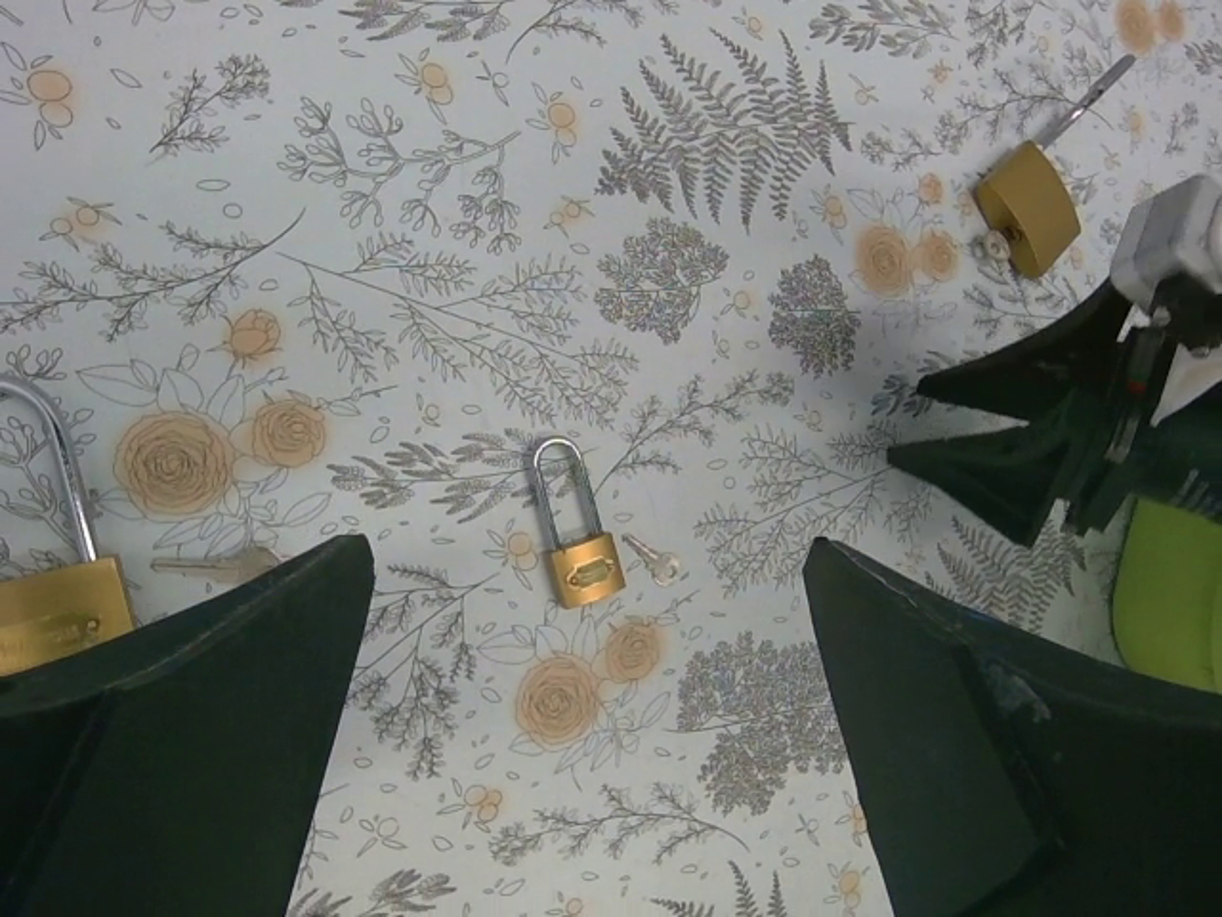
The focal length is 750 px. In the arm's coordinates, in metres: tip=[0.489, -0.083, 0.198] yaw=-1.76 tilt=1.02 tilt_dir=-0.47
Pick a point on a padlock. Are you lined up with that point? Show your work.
Padlock: pixel (587, 572)
Spot straight below the gripper: (421, 540)
Error right in the picture ~ 0.069 m
Error up in the picture ~ -0.013 m
Picture right, in the arm's axes = (cos(yaw), sin(yaw)) = (cos(-1.76), sin(-1.76)) = (-0.188, -0.982)
Picture up, in the arm's axes = (-sin(yaw), cos(yaw)) = (0.982, -0.188)
Move = error right * picture right + error up * picture up = 0.069 * (-0.188, -0.982) + (-0.013) * (0.982, -0.188) = (-0.026, -0.065) m
New position = tip + move = (0.489, -0.083) + (-0.026, -0.065) = (0.463, -0.148) m
Distance to move = sqrt((-0.026)**2 + (-0.065)**2) = 0.070 m
Lined up (within 0.02 m)? 0.070 >= 0.02, so no
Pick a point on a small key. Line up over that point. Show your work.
Small key: pixel (663, 564)
Spot straight below the gripper: (421, 540)
Error right in the picture ~ 0.112 m
Error up in the picture ~ -0.011 m
Picture right, in the arm's axes = (cos(yaw), sin(yaw)) = (cos(-1.76), sin(-1.76)) = (-0.188, -0.982)
Picture up, in the arm's axes = (-sin(yaw), cos(yaw)) = (0.982, -0.188)
Move = error right * picture right + error up * picture up = 0.112 * (-0.188, -0.982) + (-0.011) * (0.982, -0.188) = (-0.032, -0.108) m
New position = tip + move = (0.489, -0.083) + (-0.032, -0.108) = (0.457, -0.191) m
Distance to move = sqrt((-0.032)**2 + (-0.108)**2) = 0.113 m
Lined up before the move (within 0.02 m)? 0.113 >= 0.02, so no
